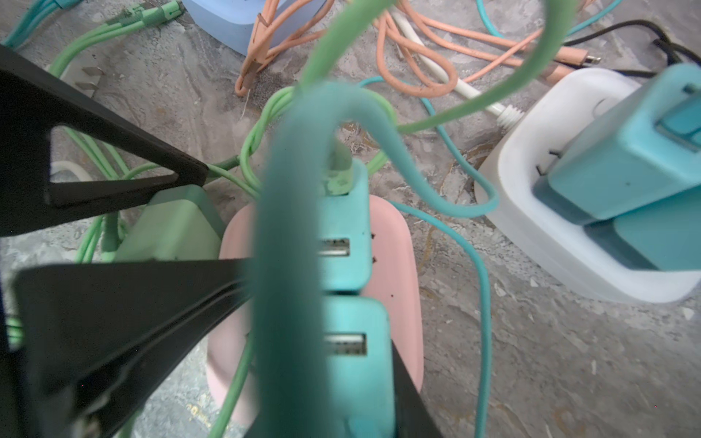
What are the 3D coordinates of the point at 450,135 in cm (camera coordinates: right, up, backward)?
(7.8, 4.9, -16.3)

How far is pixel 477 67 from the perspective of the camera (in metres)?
0.174

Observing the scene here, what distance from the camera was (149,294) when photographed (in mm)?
55

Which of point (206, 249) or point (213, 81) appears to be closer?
point (206, 249)

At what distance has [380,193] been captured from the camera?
6.17 inches

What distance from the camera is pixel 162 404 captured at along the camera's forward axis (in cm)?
13.7

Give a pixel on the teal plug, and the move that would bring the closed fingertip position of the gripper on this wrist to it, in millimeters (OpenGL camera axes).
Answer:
[364, 322], offset (9, 24, 31)

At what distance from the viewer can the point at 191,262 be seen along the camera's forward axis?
0.232ft

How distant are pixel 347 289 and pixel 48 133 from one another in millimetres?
115

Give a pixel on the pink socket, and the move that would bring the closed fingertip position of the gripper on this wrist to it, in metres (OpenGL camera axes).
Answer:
(394, 257), offset (0.026, 0.033, -0.008)

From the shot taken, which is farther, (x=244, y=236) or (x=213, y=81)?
(x=213, y=81)

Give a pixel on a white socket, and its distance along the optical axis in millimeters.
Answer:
(569,242), 113 millimeters

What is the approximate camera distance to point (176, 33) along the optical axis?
7.99 inches

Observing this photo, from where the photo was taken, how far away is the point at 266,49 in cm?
15.0

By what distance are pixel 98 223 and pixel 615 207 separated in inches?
10.48

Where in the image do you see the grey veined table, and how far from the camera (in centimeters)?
[569, 360], 12.8 centimeters

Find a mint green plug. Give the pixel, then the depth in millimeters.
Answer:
[171,227], 105 millimeters

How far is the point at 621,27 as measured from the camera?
0.174m

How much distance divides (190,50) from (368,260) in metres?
0.224

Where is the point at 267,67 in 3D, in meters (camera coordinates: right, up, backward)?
(-0.051, 0.105, -0.188)

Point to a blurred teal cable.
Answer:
[288, 265]

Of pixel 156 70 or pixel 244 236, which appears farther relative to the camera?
pixel 156 70

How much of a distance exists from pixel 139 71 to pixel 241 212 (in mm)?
165
